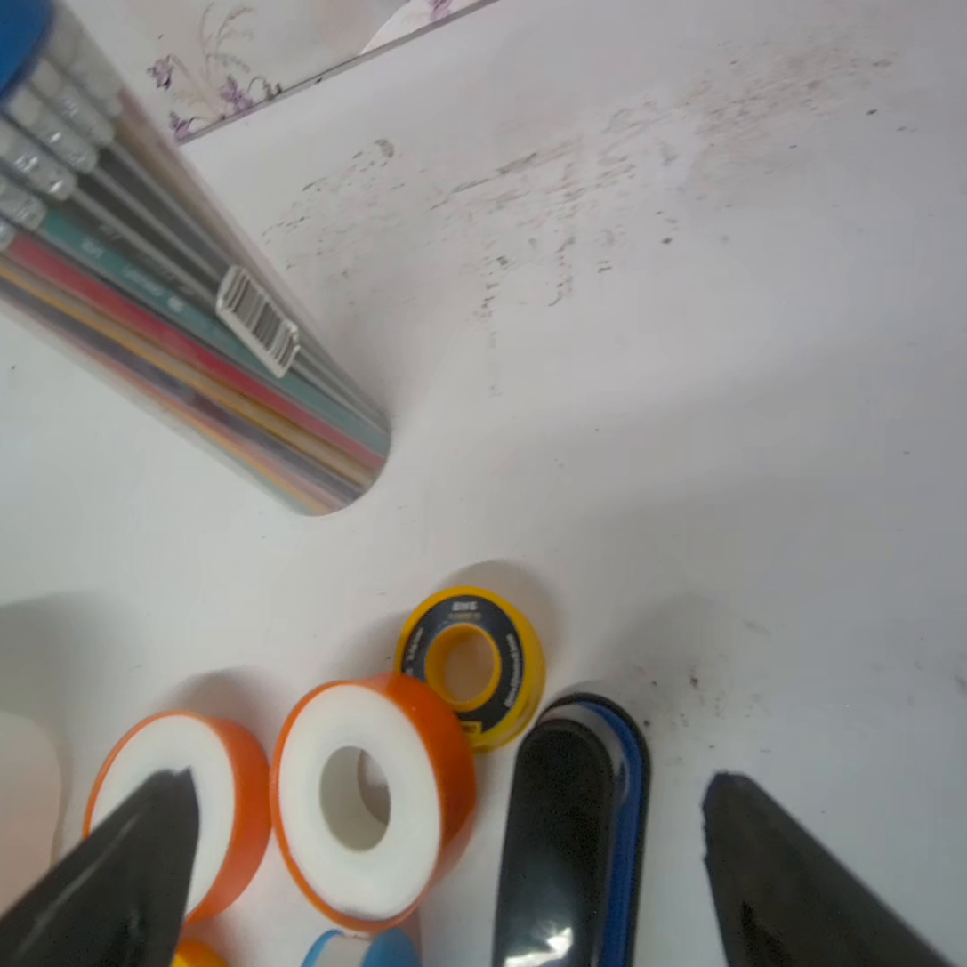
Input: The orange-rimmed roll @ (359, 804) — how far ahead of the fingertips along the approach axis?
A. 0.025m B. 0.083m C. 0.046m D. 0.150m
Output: B
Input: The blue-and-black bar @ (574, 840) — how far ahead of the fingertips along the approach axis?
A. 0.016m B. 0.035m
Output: B
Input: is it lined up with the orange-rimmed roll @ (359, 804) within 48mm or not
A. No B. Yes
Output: A
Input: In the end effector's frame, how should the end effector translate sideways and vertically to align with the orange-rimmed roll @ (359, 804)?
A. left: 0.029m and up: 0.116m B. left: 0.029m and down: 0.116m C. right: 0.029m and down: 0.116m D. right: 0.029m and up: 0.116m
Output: B
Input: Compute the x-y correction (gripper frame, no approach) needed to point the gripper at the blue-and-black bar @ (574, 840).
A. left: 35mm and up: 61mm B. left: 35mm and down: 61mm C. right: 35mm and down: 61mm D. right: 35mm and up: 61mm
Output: C
